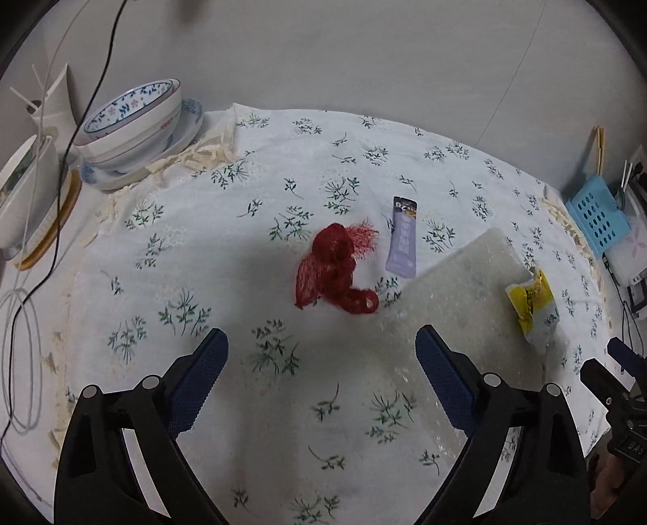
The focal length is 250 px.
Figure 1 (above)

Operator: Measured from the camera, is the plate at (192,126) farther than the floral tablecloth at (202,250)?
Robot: Yes.
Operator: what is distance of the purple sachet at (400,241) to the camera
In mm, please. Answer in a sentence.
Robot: In camera coordinates, the purple sachet at (400,241) has a depth of 214mm.
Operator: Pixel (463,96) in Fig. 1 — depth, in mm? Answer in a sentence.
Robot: Measured from the camera, pixel (463,96) in Fig. 1 is 261mm away.
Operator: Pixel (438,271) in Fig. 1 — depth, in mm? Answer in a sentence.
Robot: Pixel (438,271) in Fig. 1 sits 215mm from the camera.
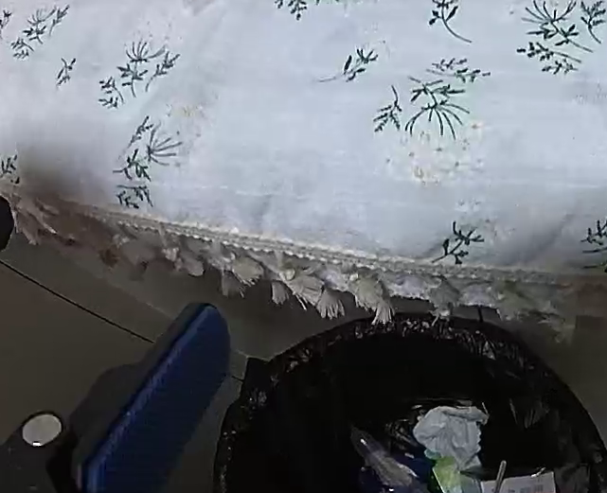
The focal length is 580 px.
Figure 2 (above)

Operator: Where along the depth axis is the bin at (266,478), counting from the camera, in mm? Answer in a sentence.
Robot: The camera is separated from the bin at (266,478) by 448mm.
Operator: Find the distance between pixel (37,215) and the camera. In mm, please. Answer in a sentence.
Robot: The z-distance from the camera to pixel (37,215) is 310mm.
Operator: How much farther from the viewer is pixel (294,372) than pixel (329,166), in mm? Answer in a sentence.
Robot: The depth of pixel (294,372) minus the depth of pixel (329,166) comes out to 203mm.
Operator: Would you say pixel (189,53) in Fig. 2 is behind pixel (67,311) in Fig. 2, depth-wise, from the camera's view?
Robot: No.
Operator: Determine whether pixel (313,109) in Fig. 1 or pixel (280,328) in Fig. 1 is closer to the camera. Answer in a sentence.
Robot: For pixel (313,109) in Fig. 1 versus pixel (280,328) in Fig. 1, closer to the camera is pixel (280,328) in Fig. 1.
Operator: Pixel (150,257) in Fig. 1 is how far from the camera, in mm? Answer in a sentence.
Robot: As far as I can tell, pixel (150,257) in Fig. 1 is 184mm from the camera.
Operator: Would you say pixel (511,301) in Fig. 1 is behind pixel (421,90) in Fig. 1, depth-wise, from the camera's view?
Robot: No.
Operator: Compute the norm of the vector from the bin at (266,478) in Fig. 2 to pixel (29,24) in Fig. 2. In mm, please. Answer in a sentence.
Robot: Measured point to point, the bin at (266,478) in Fig. 2 and pixel (29,24) in Fig. 2 are 370mm apart.
